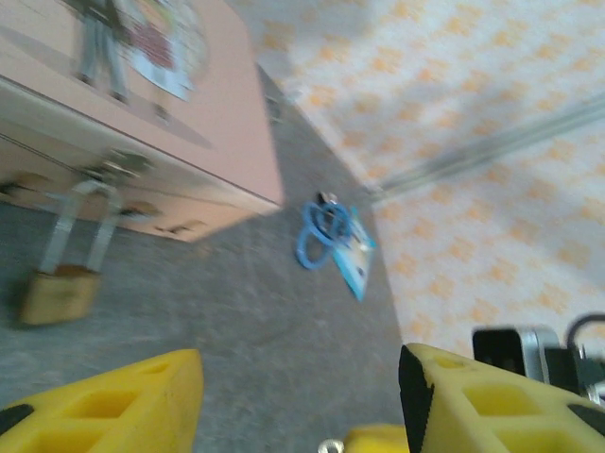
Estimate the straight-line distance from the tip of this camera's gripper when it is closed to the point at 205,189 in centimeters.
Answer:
13.5

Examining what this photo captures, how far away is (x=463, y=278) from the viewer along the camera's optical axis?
2.562ft

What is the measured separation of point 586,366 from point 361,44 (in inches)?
21.27

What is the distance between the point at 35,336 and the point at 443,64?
26.82 inches

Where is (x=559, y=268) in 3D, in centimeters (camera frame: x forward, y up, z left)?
(69.9, -7.8, -49.6)

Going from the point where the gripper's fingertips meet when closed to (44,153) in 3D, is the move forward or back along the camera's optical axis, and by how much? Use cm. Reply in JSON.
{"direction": "forward", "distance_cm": 5.6}

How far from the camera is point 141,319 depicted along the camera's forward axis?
231 millimetres

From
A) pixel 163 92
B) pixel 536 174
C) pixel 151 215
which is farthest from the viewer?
pixel 536 174

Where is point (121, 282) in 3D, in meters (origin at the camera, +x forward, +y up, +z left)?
(0.227, -0.034, 0.108)

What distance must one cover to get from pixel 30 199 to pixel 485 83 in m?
0.738

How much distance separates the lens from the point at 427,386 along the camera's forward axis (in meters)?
0.073

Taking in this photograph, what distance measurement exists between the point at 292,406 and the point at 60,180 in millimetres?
274

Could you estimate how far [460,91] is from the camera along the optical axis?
693mm

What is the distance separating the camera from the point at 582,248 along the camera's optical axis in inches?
27.19

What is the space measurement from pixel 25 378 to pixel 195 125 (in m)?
0.145

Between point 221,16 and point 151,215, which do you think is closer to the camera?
point 151,215

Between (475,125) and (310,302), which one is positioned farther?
(475,125)

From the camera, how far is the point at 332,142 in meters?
0.760

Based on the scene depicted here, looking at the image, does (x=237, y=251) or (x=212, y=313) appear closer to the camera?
(x=212, y=313)

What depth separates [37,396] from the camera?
0.068 m

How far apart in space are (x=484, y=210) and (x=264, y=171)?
2.307 feet

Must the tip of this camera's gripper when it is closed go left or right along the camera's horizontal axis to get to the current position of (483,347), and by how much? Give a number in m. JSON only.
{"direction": "right", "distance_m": 0.104}

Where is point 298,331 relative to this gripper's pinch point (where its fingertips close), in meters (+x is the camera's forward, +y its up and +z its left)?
(0.301, -0.076, 0.001)

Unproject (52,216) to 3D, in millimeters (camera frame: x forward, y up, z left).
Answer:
(203, 6, 135)

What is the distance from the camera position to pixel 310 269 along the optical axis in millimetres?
466

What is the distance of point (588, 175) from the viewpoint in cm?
72.8

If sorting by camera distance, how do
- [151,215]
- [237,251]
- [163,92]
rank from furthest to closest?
1. [237,251]
2. [151,215]
3. [163,92]
